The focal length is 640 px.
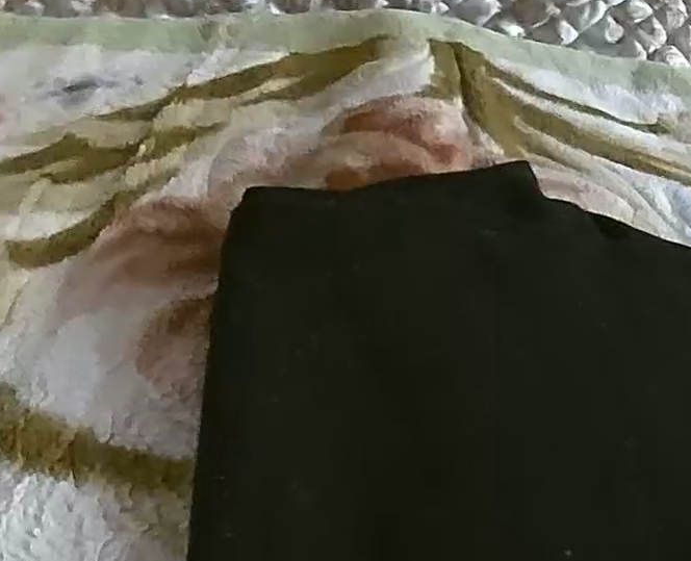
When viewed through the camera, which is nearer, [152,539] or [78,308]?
[152,539]

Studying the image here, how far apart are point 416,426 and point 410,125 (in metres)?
0.178

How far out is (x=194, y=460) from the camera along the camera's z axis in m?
0.164

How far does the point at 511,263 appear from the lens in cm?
20.7

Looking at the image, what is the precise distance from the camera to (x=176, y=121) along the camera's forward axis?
309 millimetres

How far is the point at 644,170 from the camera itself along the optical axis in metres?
0.318

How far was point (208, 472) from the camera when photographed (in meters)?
0.145

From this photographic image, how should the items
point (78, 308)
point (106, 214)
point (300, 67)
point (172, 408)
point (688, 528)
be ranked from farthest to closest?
point (300, 67)
point (106, 214)
point (78, 308)
point (172, 408)
point (688, 528)

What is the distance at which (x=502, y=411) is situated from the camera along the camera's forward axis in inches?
6.31

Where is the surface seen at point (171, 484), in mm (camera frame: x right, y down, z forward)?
(-46, 51, 156)

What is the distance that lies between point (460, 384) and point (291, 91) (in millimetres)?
231

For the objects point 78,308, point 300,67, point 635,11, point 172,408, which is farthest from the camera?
point 635,11

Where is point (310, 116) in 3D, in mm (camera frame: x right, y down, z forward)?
(-18, -84, 318)

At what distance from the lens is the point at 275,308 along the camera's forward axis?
0.186 meters

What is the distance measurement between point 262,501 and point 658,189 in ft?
0.858

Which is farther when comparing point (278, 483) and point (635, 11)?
point (635, 11)

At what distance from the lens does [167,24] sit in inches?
16.84

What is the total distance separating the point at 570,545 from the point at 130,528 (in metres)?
0.108

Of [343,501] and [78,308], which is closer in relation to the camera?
[343,501]

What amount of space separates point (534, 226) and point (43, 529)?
188mm

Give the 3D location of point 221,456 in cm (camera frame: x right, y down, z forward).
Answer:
(-3.0, 4.1, 14.8)

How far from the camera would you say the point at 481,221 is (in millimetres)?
224

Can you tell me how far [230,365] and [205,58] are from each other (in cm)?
26.9
